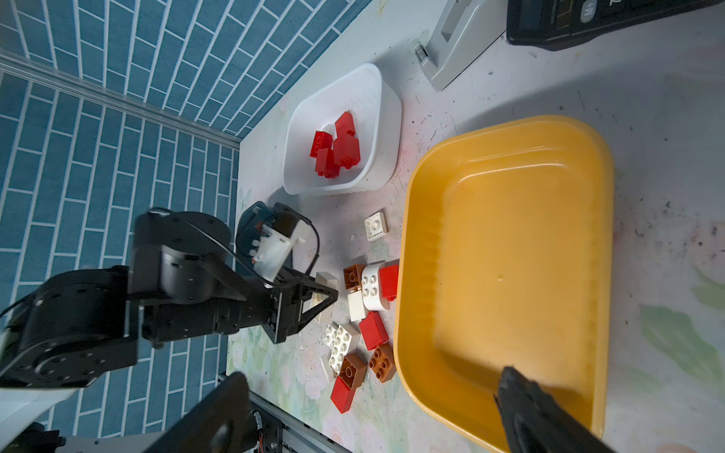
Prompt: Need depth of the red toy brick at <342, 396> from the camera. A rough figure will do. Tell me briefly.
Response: Somewhere near 39 centimetres.

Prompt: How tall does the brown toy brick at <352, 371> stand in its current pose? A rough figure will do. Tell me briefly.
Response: I'd say 2 centimetres.

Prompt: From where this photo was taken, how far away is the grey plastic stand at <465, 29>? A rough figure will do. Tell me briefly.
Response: That's 28 centimetres.

